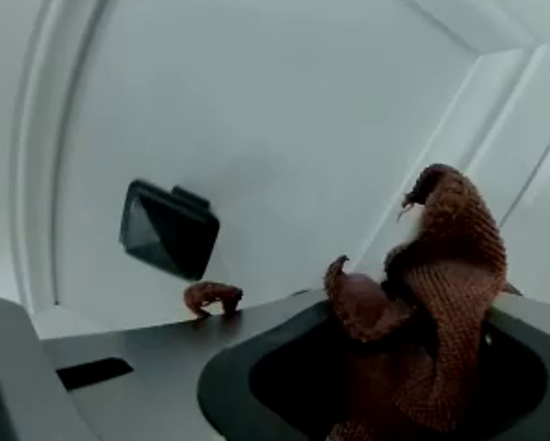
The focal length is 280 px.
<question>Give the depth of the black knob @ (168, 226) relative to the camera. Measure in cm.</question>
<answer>9.8 cm</answer>
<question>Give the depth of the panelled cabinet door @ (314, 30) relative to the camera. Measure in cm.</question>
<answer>7.4 cm</answer>
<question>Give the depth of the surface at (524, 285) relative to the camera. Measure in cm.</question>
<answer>10.6 cm</answer>
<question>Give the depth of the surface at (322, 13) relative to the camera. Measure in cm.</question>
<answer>7.1 cm</answer>
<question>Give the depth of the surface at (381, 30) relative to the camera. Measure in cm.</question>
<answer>7.0 cm</answer>
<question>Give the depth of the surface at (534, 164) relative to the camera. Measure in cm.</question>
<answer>7.7 cm</answer>
